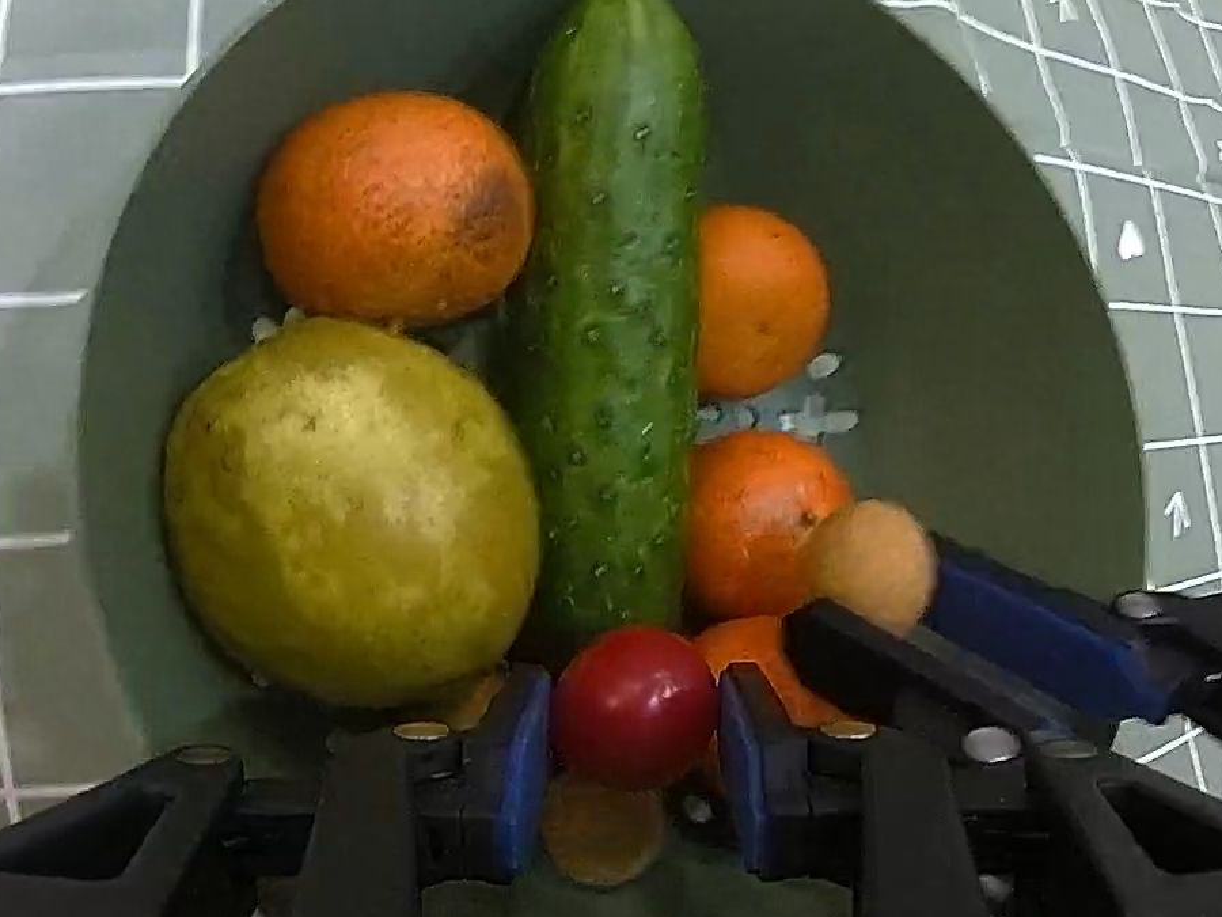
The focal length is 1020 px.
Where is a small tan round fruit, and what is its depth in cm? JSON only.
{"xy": [872, 561], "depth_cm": 17.0}
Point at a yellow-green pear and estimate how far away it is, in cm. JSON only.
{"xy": [352, 511], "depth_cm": 14.0}
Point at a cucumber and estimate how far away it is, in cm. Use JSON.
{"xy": [617, 302], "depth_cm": 17.7}
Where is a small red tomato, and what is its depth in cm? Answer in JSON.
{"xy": [633, 707], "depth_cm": 14.2}
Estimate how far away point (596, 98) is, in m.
0.17
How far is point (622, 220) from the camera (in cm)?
17.5
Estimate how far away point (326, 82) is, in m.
0.15
